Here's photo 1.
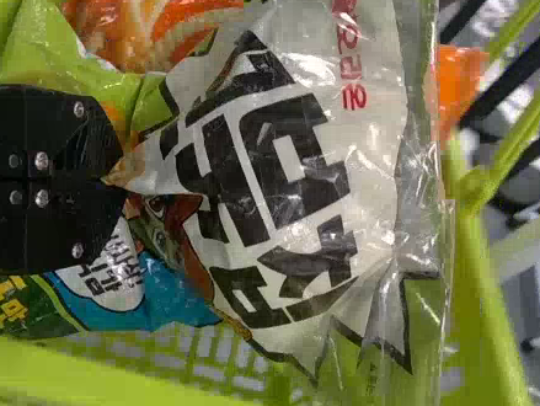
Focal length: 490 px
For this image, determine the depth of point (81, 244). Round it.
6 inches.
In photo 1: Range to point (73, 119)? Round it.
6 inches.
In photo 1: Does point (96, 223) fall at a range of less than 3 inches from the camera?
No.
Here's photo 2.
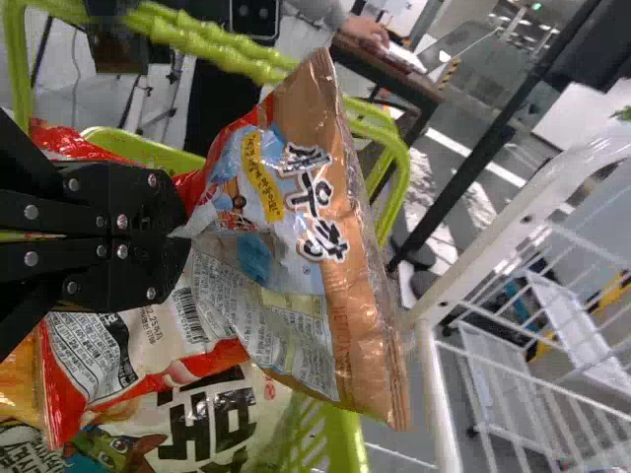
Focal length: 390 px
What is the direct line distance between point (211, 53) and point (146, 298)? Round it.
5 inches.
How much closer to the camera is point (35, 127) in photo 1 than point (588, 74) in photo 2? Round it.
49 inches.
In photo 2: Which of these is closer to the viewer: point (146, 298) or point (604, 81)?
Point (146, 298).
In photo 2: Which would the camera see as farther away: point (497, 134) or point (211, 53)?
Point (497, 134).
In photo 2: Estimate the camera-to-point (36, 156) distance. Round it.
4 inches.
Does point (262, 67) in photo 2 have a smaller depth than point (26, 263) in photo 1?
No.
